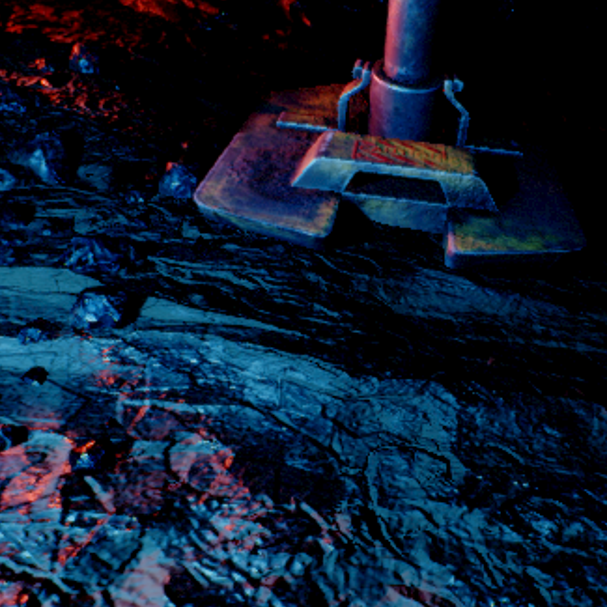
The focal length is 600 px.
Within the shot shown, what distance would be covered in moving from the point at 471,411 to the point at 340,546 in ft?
2.05

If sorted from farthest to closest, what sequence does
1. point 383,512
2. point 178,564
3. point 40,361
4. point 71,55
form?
point 71,55 > point 40,361 > point 383,512 > point 178,564

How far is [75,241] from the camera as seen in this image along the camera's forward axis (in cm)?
240

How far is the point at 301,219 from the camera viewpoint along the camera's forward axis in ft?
8.27

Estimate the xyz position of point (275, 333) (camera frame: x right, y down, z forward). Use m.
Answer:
(-0.08, 0.11, 2.11)

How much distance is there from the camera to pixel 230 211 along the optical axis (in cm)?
255

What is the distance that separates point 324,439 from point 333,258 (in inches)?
37.5

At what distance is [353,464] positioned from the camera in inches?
67.2

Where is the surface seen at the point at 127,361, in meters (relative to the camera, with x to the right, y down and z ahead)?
(-0.54, 0.19, 2.04)

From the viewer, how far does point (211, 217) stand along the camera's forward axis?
269 cm

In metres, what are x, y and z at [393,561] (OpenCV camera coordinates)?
(0.23, 0.65, 1.46)

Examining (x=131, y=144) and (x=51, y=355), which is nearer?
(x=51, y=355)

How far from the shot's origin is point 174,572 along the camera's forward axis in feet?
4.74

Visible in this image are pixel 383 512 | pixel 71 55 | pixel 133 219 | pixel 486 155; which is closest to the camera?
pixel 383 512

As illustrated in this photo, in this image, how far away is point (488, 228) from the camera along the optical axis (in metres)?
2.51

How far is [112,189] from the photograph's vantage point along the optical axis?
9.56ft

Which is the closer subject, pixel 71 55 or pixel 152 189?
pixel 152 189

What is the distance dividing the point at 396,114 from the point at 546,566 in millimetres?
2342

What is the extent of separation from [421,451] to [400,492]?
165 mm

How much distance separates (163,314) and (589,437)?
4.91 ft

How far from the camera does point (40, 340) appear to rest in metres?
2.12

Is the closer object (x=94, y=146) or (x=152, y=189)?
(x=152, y=189)

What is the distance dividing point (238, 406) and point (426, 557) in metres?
0.74
